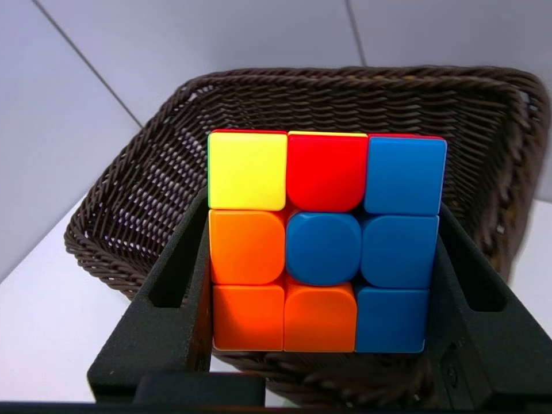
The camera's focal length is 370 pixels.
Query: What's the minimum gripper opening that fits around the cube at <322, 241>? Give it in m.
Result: 0.019 m
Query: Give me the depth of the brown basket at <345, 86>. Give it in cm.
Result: 25.8 cm
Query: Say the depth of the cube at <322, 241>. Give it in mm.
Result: 96 mm
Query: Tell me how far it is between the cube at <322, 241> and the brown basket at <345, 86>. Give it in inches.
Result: 7.5 in
